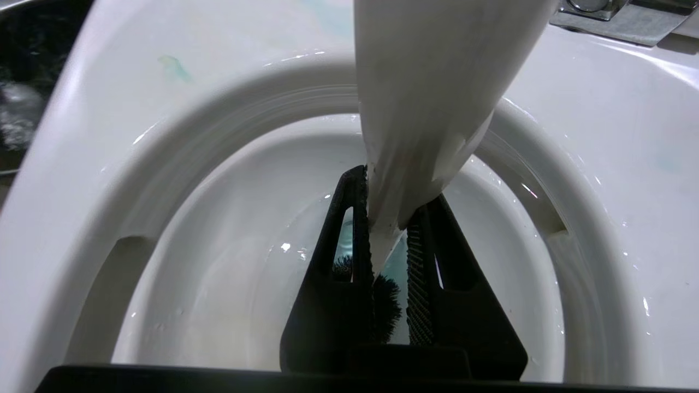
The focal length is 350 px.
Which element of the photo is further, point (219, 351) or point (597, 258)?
point (219, 351)

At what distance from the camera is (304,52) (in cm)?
20.1

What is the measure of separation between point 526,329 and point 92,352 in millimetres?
273

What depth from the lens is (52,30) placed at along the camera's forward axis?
41.2 centimetres

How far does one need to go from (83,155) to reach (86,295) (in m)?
0.08

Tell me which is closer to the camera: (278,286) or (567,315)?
(567,315)

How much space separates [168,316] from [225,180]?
0.11 meters

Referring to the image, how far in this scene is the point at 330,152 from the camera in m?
0.27

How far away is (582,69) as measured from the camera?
0.19 meters

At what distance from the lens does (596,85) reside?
0.19 m

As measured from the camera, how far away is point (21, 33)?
39.5cm

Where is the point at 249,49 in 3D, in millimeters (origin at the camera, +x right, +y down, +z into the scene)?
(-58, -83, 202)

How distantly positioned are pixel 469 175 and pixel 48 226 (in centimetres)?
24.6

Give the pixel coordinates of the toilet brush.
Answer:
[431,98]

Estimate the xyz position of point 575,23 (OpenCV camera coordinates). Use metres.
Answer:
(0.124, -0.094, 0.191)

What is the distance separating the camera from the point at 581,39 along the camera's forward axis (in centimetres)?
19.4

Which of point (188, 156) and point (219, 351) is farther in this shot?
point (219, 351)

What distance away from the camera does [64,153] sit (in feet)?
0.63
